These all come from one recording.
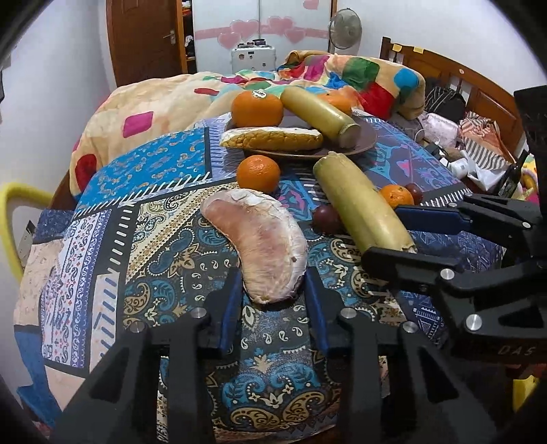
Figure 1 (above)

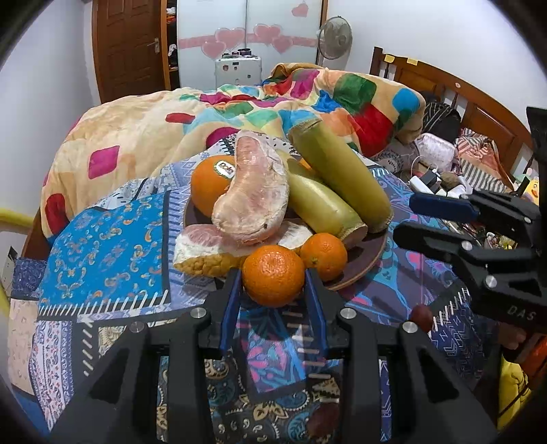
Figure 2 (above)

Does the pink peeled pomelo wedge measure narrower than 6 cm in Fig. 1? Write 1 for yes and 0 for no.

1

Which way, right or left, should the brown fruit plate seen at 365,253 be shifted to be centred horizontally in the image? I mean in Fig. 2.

Left

